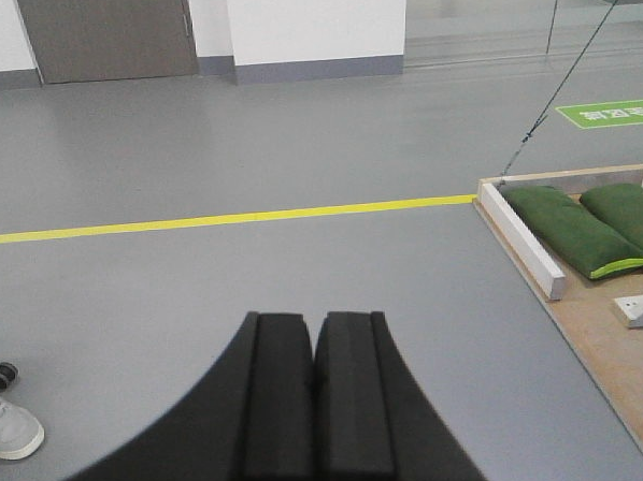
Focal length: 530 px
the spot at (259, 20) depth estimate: 2.81 metres.
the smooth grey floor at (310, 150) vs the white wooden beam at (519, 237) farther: The smooth grey floor.
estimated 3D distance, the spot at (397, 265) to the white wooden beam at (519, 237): 0.35 metres.
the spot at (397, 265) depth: 1.58 metres.
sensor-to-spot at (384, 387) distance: 0.11 metres.
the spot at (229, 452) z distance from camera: 0.09 metres.
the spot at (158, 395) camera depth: 1.23 metres.
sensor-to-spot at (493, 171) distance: 2.03 metres.
